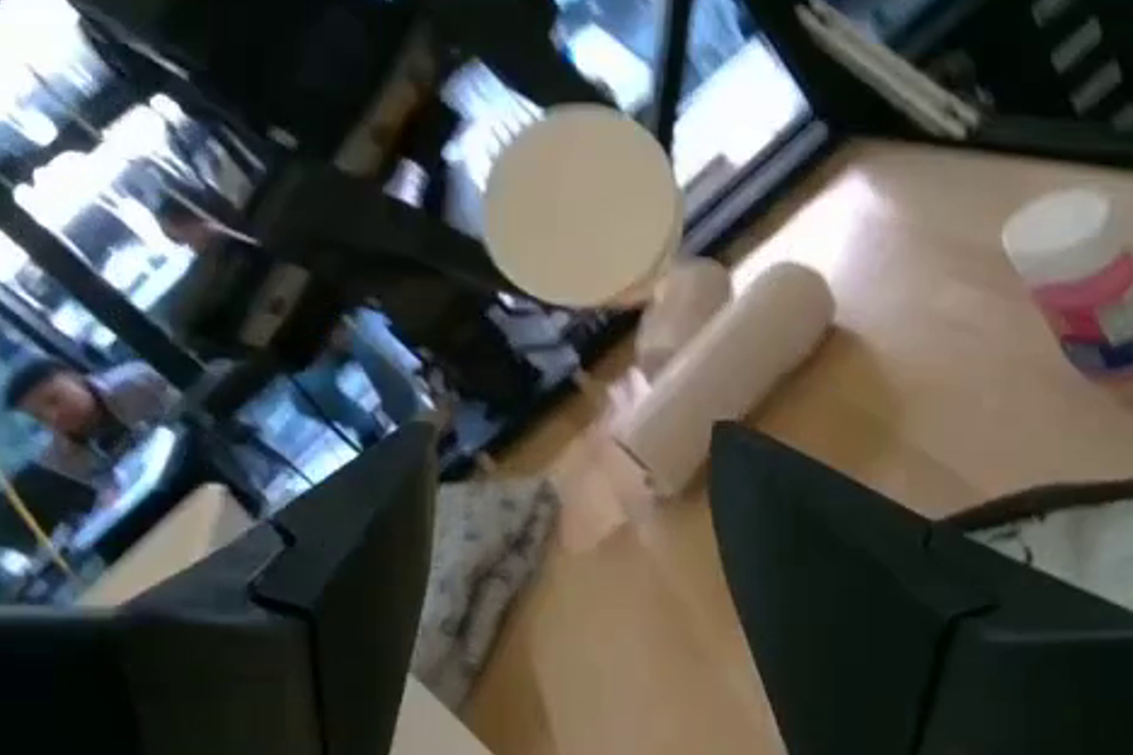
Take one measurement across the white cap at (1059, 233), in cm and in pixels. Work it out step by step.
Physical size ≈ 3.8 cm
Edges: (1046, 195), (1076, 279)
Apparent size = √((1076 − 1046)² + (279 − 195)²) = 89 px
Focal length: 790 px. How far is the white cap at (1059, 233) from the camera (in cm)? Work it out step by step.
Depth = focal length × physical size / apparent size = 790 × 3.8 / 89 = 33.7 cm
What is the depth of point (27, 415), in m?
2.22
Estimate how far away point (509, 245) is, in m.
0.18
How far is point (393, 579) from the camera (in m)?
0.08
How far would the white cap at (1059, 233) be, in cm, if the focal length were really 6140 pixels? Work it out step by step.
Depth = focal length × physical size / apparent size = 6140 × 3.8 / 89 = 262.2 cm
